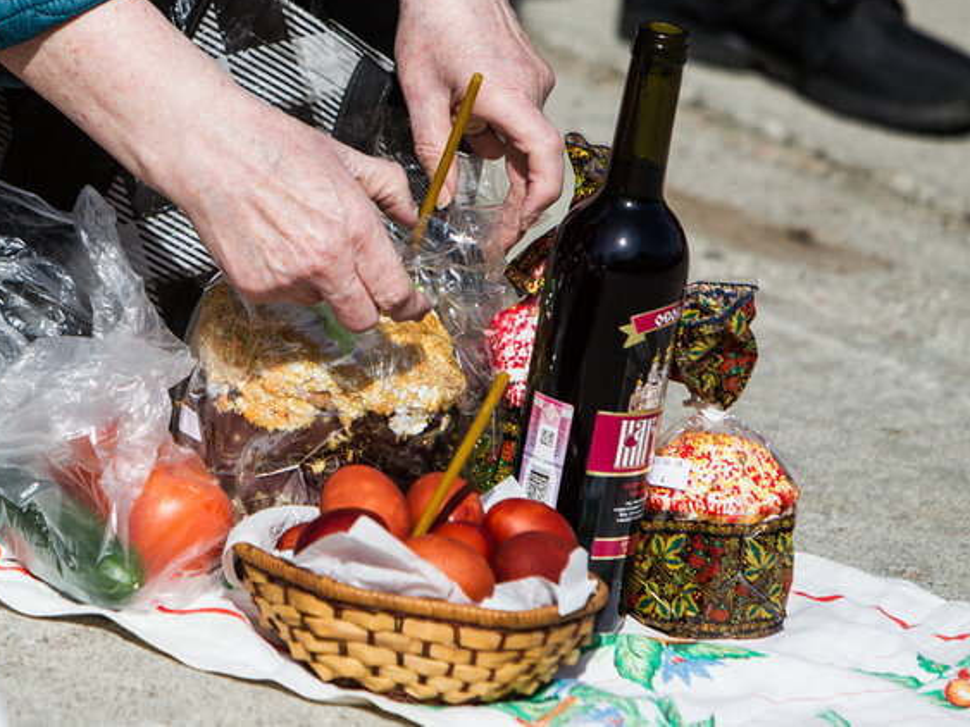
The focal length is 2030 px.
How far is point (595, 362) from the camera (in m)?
0.981
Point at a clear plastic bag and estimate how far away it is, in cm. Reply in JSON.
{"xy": [62, 397], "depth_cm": 104.1}
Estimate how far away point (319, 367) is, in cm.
104.3
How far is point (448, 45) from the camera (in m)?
1.120
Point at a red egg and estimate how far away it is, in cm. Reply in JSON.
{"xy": [524, 521], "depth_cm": 97.6}
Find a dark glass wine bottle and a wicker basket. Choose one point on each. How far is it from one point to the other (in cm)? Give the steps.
Dark glass wine bottle: at (612, 328), depth: about 97.3 cm
Wicker basket: at (412, 636), depth: about 91.8 cm
Difference in the image plane: about 17.1 cm
Depth difference = 97.3 - 91.8 = 5.5 cm
Total distance = sqrt(difference in the image plane^2 + depth difference^2) = sqrt(17.1^2 + 5.5^2) = 18.0 cm
